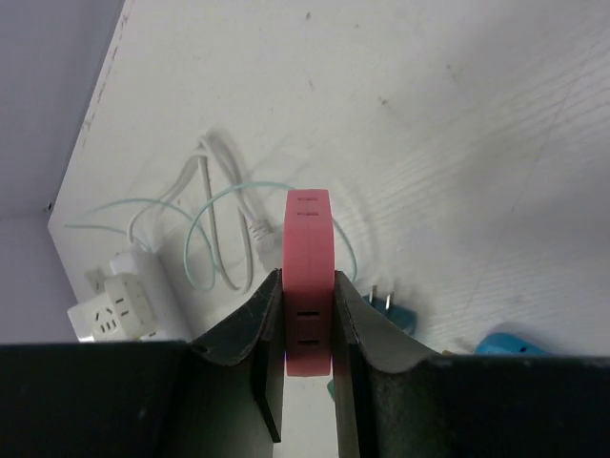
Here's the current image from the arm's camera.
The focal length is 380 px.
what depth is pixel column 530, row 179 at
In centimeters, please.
18.2 cm
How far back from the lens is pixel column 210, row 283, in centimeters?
40.9 cm
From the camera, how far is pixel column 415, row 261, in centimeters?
23.5 cm
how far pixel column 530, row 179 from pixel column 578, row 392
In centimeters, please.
17.7 cm
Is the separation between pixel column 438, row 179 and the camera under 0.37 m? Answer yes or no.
yes
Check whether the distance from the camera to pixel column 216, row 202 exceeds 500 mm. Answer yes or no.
no
